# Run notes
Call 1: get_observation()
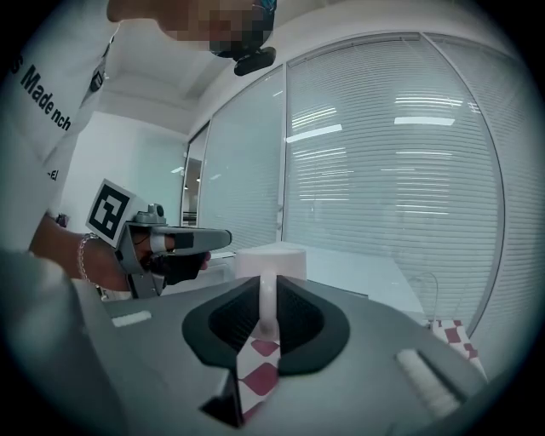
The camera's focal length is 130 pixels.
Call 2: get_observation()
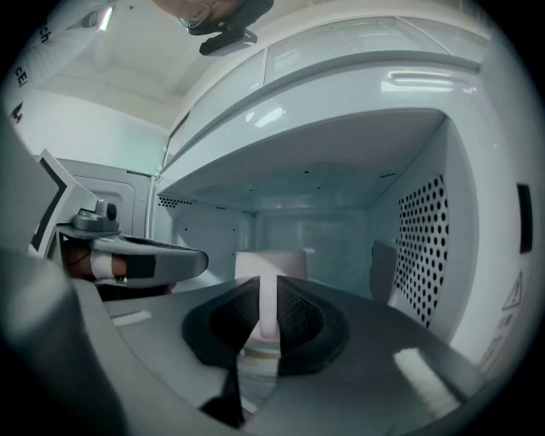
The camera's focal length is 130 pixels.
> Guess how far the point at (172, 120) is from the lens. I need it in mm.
1866 mm.
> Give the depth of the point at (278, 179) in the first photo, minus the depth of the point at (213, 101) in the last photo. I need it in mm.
-192 mm.
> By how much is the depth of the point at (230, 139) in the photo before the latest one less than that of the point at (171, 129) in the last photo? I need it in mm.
700 mm.
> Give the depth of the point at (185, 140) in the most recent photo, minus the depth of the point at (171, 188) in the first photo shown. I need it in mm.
-884 mm.
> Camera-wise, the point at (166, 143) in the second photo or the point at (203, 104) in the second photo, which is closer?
The point at (203, 104) in the second photo.
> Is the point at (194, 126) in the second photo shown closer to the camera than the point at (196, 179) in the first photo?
Yes.
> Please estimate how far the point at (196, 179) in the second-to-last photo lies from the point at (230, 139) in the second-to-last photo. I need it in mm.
1704 mm.
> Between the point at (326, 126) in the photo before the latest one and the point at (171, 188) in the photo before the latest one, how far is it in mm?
2629 mm.
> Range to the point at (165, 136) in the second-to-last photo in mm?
1798 mm.
